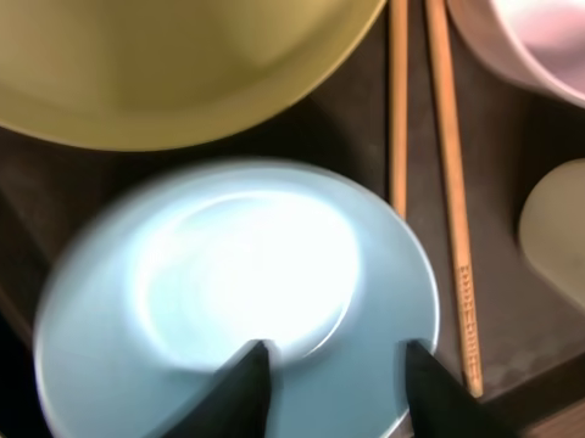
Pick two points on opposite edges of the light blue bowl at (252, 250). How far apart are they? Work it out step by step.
Physical size ≈ 12.7 cm
Edges: (44, 299), (436, 299)
Apparent size = 436 − 44 = 392 px
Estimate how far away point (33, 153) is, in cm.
13.9
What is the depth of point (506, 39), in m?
0.12
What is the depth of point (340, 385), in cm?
16.3
